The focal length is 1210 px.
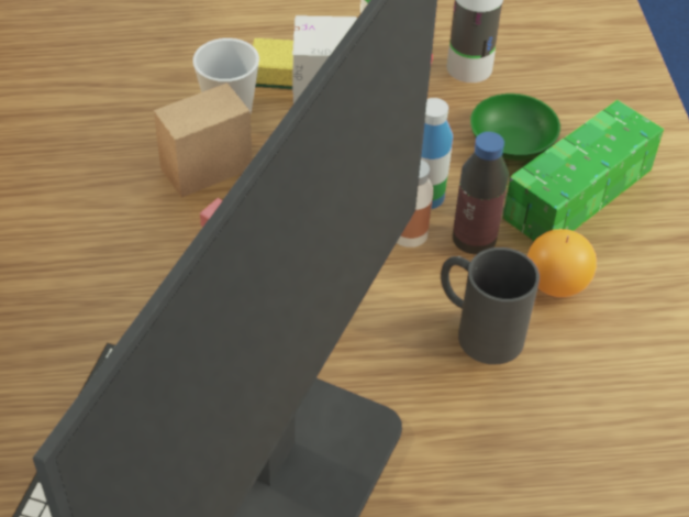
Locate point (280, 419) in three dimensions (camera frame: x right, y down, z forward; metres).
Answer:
(-0.058, 0.146, 1.094)

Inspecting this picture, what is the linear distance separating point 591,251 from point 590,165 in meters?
0.12

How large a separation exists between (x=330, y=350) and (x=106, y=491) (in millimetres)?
437

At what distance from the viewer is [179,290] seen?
76.6 centimetres

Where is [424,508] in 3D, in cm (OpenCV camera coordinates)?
(7.8, 24.3, 118.0)

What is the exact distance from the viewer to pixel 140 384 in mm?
758

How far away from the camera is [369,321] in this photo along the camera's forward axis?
1329 millimetres

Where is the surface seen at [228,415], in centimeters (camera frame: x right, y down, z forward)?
(-9.1, 12.3, 94.6)

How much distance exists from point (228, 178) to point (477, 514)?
0.52 metres

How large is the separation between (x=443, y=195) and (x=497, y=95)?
0.17m

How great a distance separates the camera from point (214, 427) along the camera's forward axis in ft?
3.04

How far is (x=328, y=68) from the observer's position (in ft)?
2.93

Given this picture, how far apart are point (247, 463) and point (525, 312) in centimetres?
35.5

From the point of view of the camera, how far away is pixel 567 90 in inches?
62.41

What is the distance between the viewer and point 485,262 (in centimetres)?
126.9

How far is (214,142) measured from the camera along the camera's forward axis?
1409mm

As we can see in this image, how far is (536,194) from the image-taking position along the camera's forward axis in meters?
1.36

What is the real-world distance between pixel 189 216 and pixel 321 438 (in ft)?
1.15
